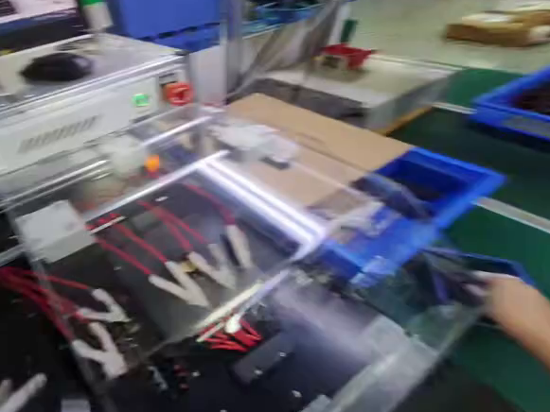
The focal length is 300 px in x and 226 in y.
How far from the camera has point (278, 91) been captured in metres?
0.952

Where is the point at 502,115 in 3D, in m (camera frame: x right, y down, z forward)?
(0.593, -0.349, 1.055)

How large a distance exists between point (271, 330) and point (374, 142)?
54.5 centimetres

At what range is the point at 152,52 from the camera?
34.4cm

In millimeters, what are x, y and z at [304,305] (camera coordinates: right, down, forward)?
(31, 195, 537)

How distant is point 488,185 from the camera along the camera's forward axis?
70.2 cm

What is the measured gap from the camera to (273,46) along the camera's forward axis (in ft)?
3.193

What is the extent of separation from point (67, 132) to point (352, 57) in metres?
1.007

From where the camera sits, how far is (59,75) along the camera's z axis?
0.277 metres

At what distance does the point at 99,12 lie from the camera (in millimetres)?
319

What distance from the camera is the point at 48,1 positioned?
0.791 feet

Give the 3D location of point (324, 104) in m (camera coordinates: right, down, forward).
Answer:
(0.138, -0.388, 0.911)

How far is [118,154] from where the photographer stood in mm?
317

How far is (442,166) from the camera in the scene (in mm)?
680
